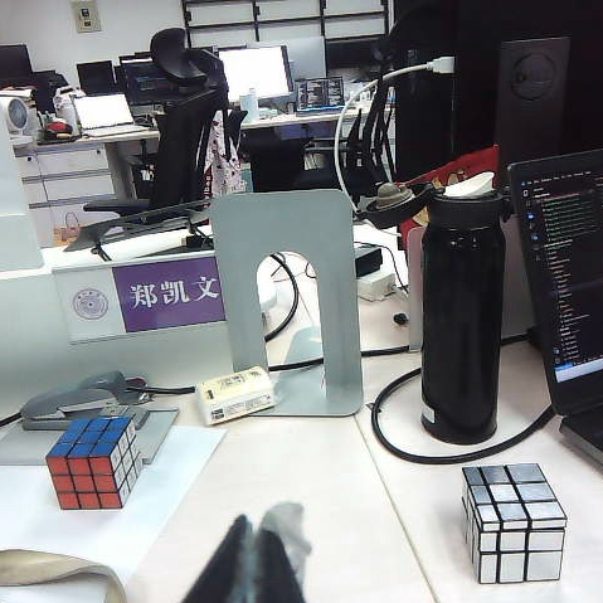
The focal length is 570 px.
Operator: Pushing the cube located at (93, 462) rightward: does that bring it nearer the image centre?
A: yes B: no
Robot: A: yes
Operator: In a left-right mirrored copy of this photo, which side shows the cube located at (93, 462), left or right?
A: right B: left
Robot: A: right
